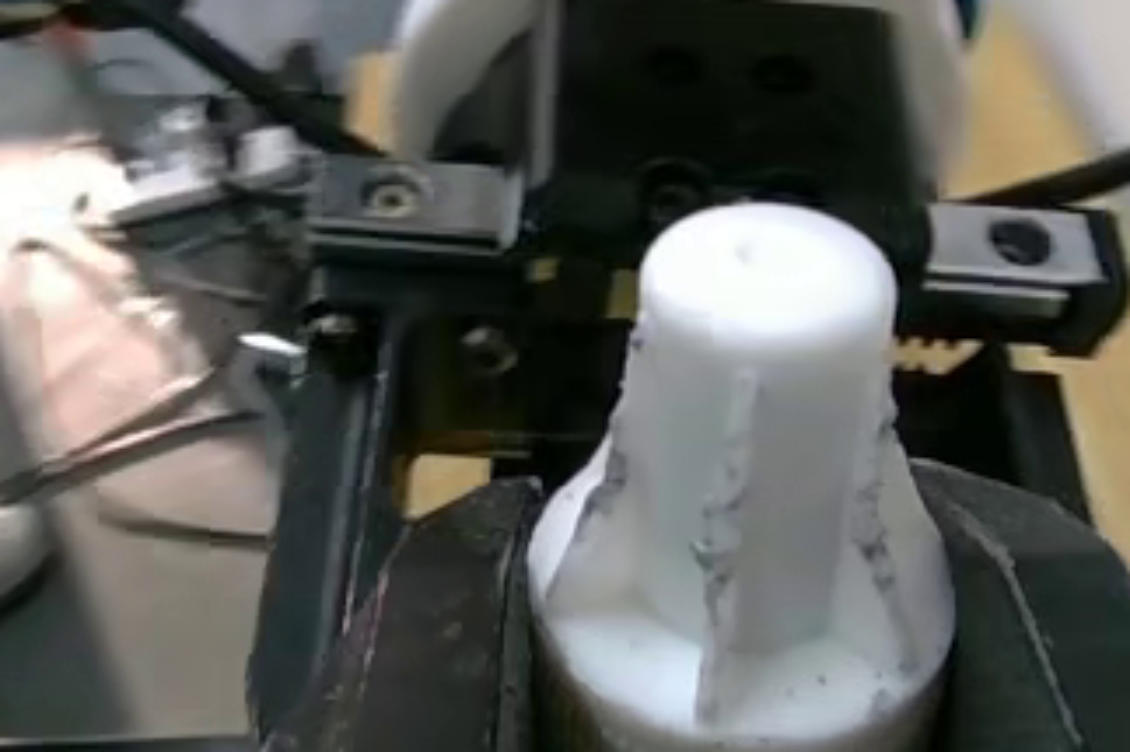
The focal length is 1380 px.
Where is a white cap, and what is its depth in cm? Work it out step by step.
Location: (736, 568)
Edge pixels: (533, 581), (941, 561)
Span in the image = √((941 − 533)² + (581 − 561)²) = 408 px
True span ≈ 2.3 cm
Depth = focal length × true span ÷ span in the image = 1380 × 2.3 ÷ 408 = 7.8 cm
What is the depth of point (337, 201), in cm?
12.6
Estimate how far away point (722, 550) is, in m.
0.071
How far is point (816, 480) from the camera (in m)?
0.070
